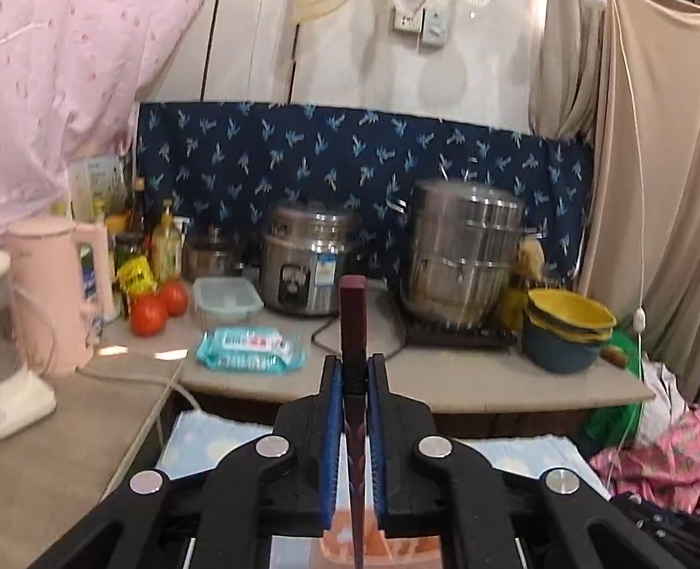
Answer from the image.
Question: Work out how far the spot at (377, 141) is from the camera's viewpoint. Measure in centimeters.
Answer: The spot at (377, 141) sits about 113.7 cm away.

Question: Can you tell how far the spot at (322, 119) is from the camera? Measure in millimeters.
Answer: I'd estimate 1111 mm.

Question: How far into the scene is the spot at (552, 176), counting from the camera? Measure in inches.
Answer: The depth is 45.0 in.

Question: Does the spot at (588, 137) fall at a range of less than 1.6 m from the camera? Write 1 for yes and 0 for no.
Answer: 1

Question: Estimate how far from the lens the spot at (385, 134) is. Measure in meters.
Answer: 1.131 m, roughly.

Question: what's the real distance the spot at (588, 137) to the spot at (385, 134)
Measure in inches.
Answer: About 27.5 in, straight-line.

